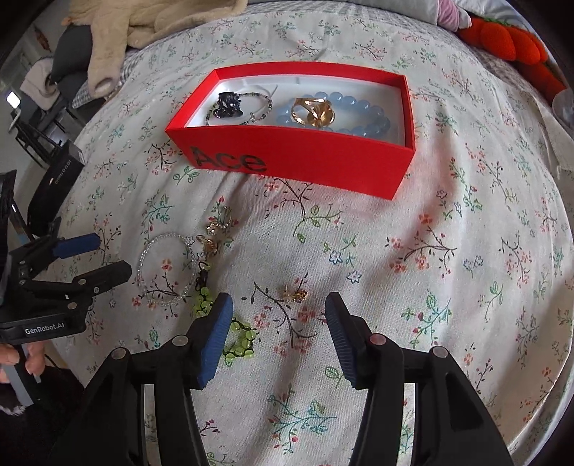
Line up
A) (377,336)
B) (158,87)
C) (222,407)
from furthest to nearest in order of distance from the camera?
1. (158,87)
2. (222,407)
3. (377,336)

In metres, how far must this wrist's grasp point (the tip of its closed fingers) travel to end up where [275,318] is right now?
0.015

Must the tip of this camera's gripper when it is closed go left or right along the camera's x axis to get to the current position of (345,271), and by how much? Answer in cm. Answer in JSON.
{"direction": "right", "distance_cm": 4.2}

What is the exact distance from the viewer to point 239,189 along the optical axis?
0.179m

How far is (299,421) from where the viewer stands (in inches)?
4.11

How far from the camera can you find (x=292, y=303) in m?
0.139

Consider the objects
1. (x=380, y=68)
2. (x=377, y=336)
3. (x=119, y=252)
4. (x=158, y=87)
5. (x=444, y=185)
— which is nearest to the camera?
(x=377, y=336)

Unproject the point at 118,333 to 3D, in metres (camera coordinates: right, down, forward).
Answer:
(-0.149, 0.084, 0.150)

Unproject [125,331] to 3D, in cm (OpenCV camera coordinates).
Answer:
(-13.9, 8.0, 14.9)

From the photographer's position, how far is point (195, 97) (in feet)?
0.519

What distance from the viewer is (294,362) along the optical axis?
0.399 feet

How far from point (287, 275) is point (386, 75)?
177 mm

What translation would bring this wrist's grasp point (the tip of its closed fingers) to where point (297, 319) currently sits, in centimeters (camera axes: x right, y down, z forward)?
(1.0, 1.3, 0.5)

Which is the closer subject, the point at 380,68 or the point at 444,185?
the point at 444,185

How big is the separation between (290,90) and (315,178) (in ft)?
0.280

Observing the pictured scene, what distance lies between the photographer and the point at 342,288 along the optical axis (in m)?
0.136

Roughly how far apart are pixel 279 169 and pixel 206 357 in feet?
0.449

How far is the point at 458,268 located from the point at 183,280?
0.213 metres

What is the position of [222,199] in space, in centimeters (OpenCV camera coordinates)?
(-4.9, -3.7, 18.3)

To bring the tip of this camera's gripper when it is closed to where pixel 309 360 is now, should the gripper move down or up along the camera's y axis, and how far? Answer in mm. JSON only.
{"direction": "down", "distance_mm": 36}

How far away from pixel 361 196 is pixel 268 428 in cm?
17.5

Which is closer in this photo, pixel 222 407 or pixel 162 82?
pixel 222 407

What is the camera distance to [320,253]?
5.77 inches

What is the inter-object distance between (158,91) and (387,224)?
403mm

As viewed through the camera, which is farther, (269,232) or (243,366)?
(269,232)

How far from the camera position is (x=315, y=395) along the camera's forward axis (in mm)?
110

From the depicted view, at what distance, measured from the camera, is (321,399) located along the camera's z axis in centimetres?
10.9
